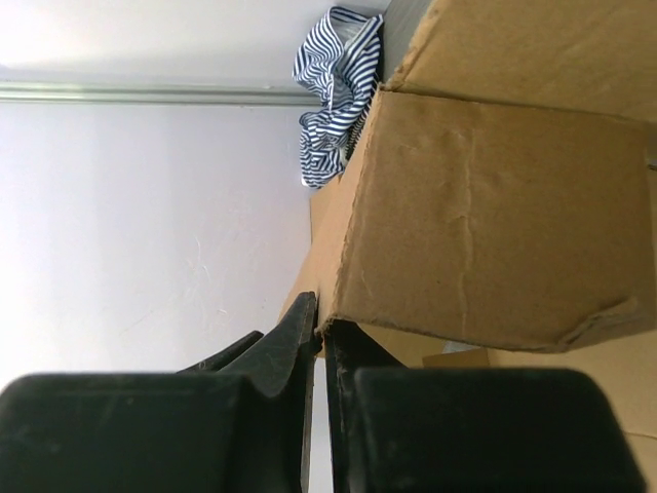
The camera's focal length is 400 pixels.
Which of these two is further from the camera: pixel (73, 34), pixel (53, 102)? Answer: pixel (53, 102)
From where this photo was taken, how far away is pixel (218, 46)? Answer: 0.664 m
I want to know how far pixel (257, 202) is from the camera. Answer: 0.840 m
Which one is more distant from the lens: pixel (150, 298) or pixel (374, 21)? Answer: pixel (150, 298)
